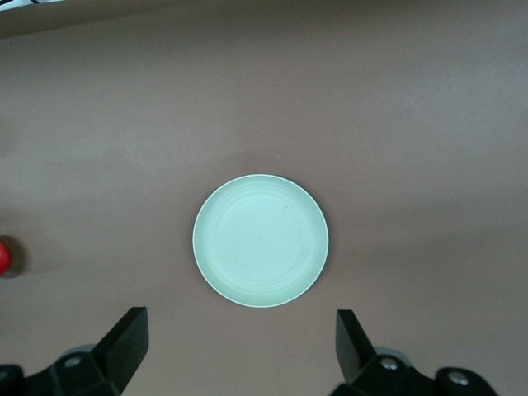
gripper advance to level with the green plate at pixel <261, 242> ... 39 cm
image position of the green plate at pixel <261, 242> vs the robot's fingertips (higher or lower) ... higher
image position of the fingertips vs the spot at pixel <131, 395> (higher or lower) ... higher
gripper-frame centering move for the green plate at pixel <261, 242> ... right by 1 cm, down by 6 cm
